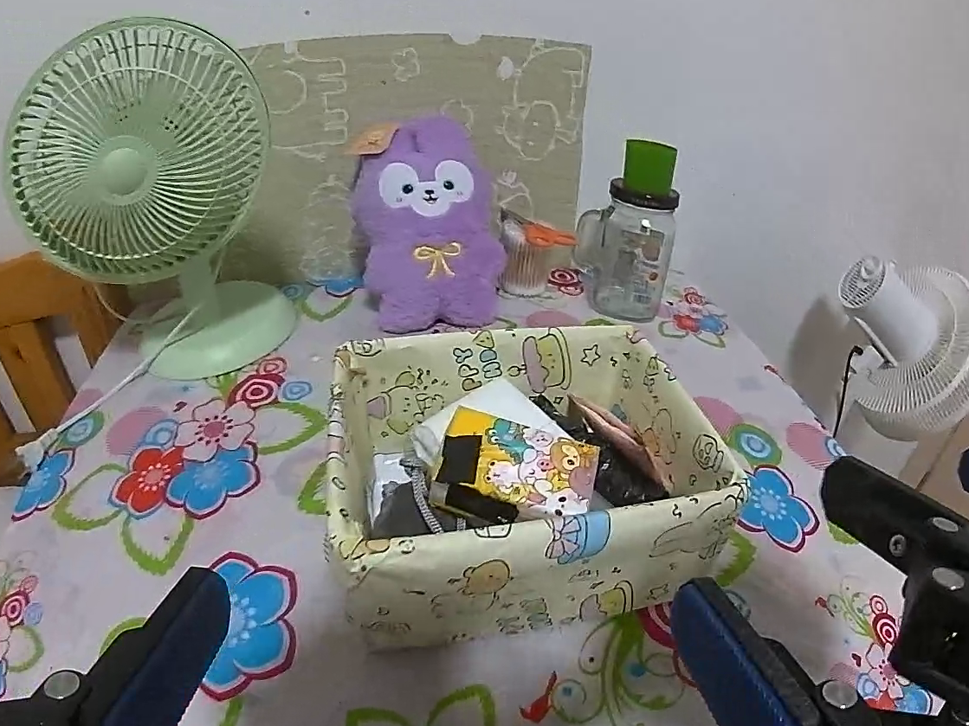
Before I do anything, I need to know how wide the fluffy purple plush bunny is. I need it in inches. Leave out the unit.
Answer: 4.8
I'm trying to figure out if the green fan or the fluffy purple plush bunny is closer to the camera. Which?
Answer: green fan
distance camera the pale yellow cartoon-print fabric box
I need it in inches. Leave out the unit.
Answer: 8.2
